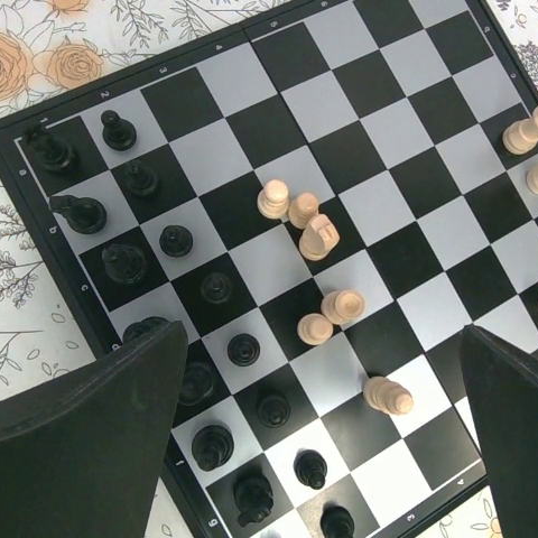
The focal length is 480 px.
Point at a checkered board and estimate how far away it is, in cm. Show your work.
Position in the image: (348, 98)
Endpoints: (213, 33), (467, 496)
Apparent span = sqrt((467 - 213)^2 + (496 - 33)^2) = 528 px
True span ≈ 27.8 cm
Depth = focal length * true span / apparent span = 480 * 27.8 / 528 = 25.3 cm
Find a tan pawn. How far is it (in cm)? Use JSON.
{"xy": [344, 303], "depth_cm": 21.8}
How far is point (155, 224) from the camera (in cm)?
23.7
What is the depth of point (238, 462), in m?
0.230
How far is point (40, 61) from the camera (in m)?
0.252
